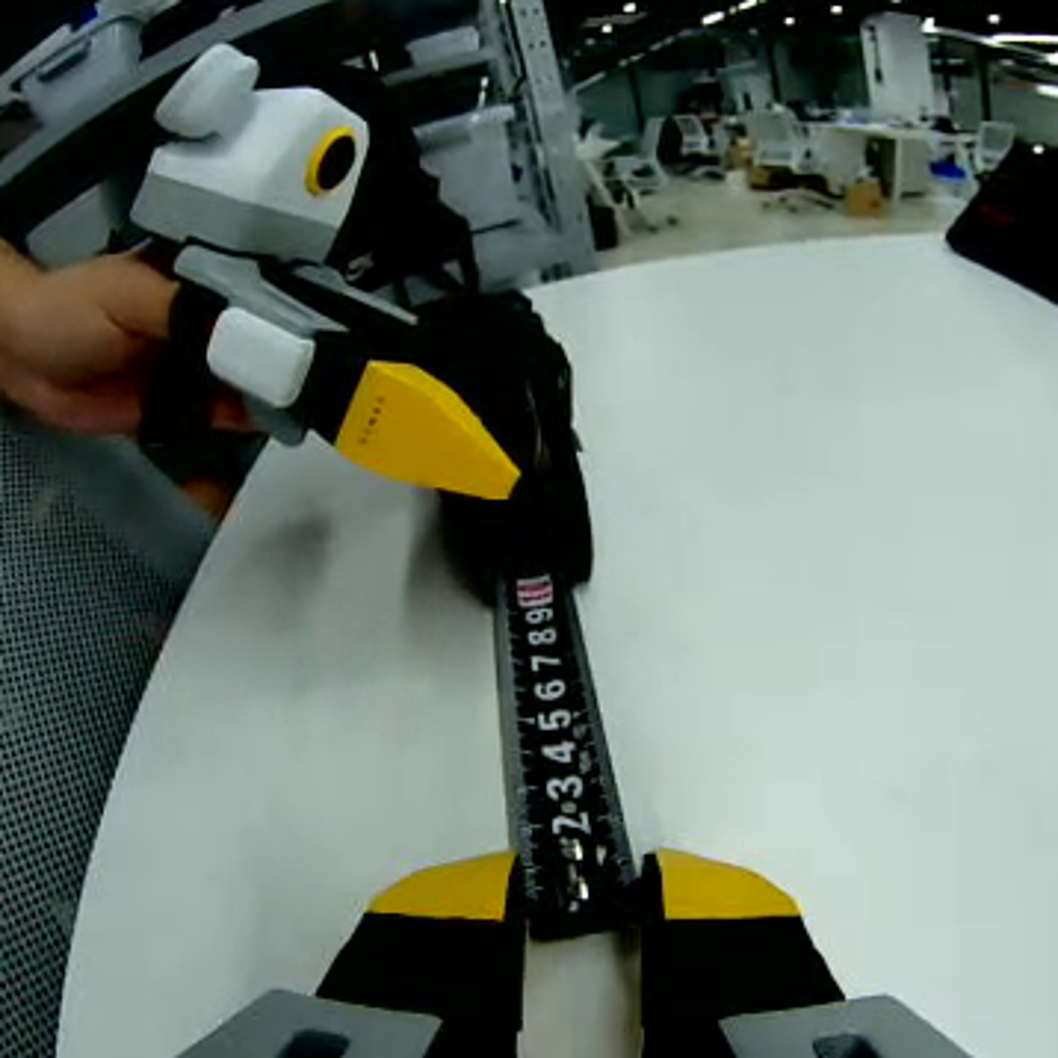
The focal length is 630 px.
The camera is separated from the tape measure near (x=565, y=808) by 12.0 cm.
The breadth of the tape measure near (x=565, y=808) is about 2.2 cm.
